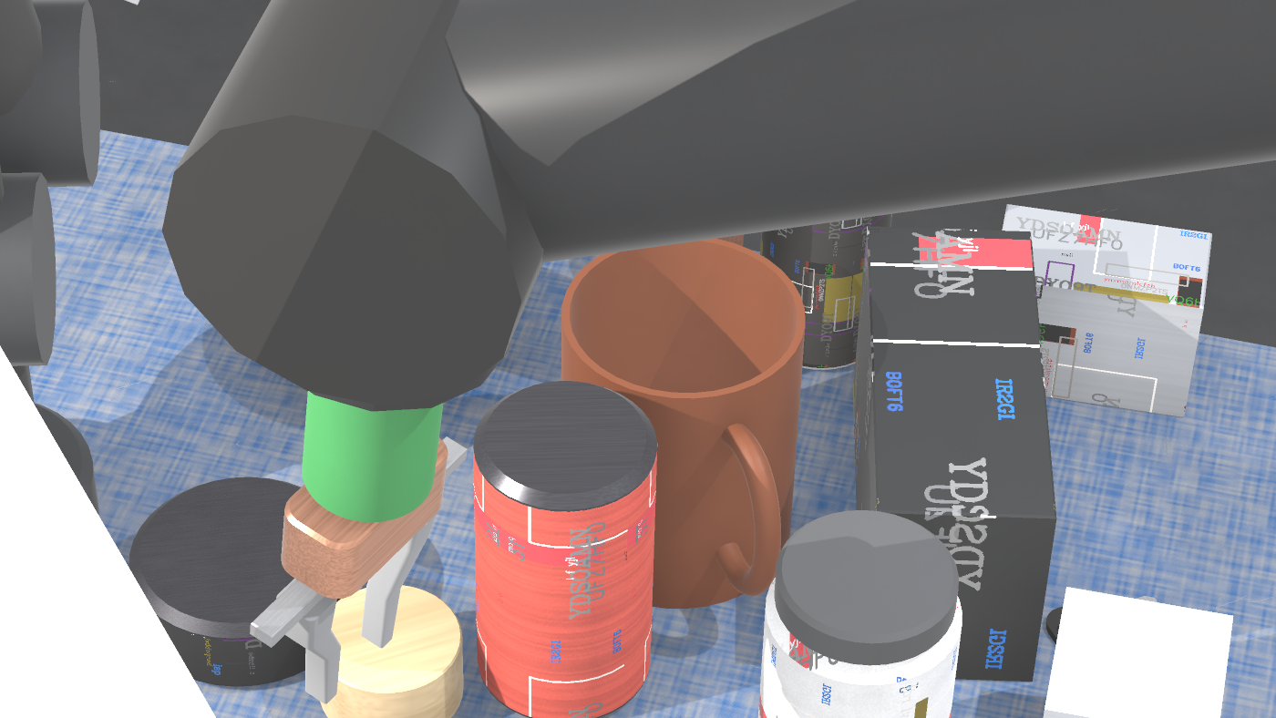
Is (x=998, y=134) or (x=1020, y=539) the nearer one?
(x=998, y=134)

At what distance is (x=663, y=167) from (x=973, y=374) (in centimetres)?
42.6

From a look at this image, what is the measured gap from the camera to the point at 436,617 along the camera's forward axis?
4.130 feet

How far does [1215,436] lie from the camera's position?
4.532 ft

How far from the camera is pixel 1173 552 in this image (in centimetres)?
133.2

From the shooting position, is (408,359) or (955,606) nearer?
(408,359)

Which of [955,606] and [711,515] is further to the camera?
[711,515]

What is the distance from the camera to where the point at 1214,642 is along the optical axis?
121.4 centimetres

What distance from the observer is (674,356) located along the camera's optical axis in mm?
1335

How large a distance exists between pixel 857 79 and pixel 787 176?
34 millimetres

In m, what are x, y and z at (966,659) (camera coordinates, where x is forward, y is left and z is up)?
(1.272, -0.125, -0.114)

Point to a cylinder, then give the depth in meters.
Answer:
[400, 667], 1.240 meters

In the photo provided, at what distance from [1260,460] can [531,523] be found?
1.139 feet

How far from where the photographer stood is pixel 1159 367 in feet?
4.504

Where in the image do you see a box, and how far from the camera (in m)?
[1116, 307], 1.356 m

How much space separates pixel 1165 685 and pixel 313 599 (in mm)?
332

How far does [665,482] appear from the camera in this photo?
49.53 inches

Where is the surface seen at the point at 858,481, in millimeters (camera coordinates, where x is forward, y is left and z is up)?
(1340, -88, -49)

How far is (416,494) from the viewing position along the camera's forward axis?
102.3 cm
